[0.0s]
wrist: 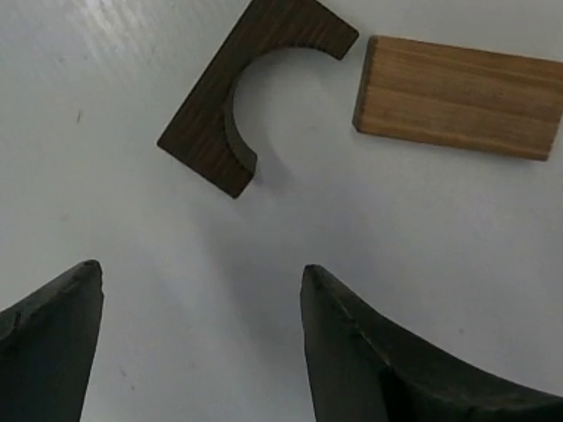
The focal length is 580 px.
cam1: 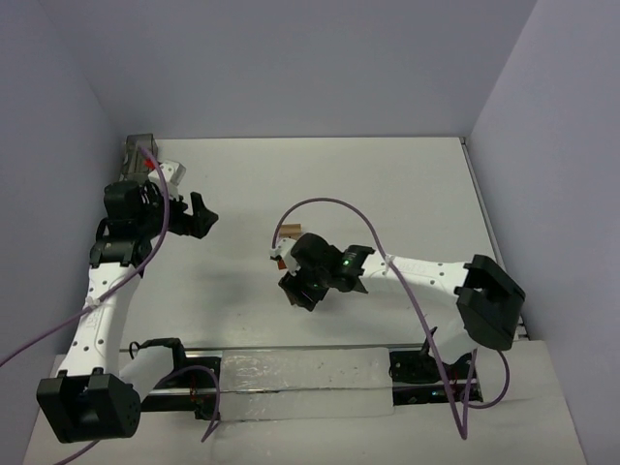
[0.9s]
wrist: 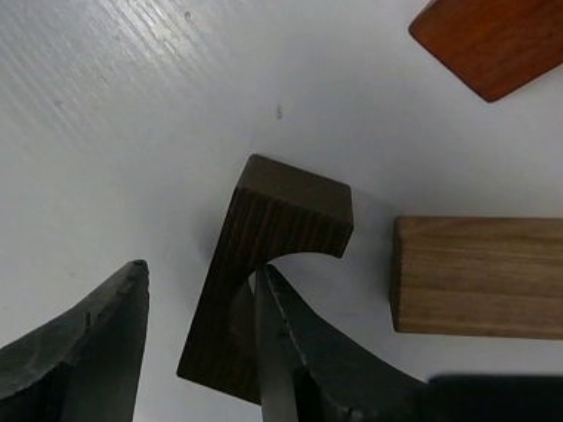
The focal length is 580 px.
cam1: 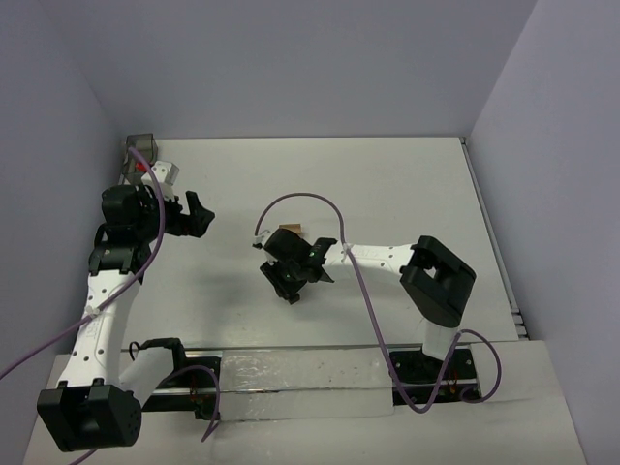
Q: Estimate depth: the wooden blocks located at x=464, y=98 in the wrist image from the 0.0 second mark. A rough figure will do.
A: The camera is 18 centimeters from the wooden blocks located at x=464, y=98 in the wrist image from the 0.0 second mark.
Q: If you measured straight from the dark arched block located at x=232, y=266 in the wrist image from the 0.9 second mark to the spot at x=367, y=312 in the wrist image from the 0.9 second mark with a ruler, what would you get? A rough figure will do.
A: approx 6 centimeters
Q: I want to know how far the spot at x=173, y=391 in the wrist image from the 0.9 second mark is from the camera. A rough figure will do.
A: 20 centimeters.
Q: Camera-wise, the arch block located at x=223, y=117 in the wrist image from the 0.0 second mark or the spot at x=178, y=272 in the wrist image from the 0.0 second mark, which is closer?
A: It looks like the arch block located at x=223, y=117 in the wrist image from the 0.0 second mark is nearer.
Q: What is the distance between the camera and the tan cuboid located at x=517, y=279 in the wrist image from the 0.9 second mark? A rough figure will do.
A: 15 centimeters or so.
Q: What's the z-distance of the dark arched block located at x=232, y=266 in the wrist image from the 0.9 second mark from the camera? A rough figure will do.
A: Roughly 14 centimeters.
